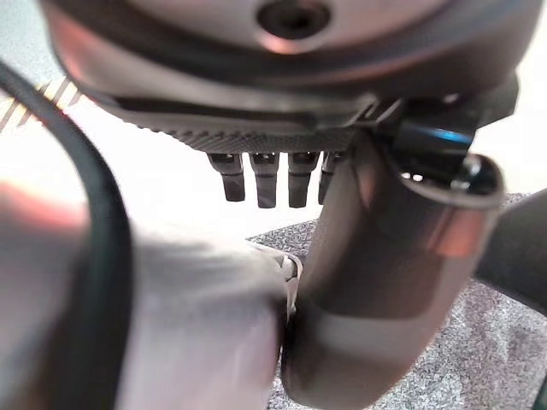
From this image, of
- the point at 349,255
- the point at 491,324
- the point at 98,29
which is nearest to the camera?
the point at 98,29

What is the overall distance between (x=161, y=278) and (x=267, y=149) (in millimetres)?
52

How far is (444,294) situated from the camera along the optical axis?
0.064m

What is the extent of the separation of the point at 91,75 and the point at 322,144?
5.8 cm

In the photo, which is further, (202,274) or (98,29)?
(202,274)

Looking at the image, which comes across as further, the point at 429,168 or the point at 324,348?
the point at 324,348

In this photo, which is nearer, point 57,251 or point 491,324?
point 57,251

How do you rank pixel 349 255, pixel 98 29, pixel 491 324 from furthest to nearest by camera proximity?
pixel 491 324 → pixel 349 255 → pixel 98 29

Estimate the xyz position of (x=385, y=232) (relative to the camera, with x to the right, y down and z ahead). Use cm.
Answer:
(2.3, 0.4, 5.9)

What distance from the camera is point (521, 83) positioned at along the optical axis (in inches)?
22.67

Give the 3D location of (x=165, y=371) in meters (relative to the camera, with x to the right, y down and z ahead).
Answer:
(-0.028, 0.037, 0.062)

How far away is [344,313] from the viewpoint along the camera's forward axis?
7.2 cm

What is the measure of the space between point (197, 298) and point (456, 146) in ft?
0.236

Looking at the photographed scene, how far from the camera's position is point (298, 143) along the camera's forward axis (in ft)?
0.257

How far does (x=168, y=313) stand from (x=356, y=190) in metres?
0.056

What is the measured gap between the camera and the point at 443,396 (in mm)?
457

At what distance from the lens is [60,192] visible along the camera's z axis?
4.4 cm

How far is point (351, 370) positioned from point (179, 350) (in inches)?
2.08

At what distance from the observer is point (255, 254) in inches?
3.66

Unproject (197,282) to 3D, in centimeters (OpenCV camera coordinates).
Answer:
(-2.4, 1.8, 7.0)

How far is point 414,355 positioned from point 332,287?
3.2 centimetres

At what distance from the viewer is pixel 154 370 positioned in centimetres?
6.0

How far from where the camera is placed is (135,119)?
0.064 m
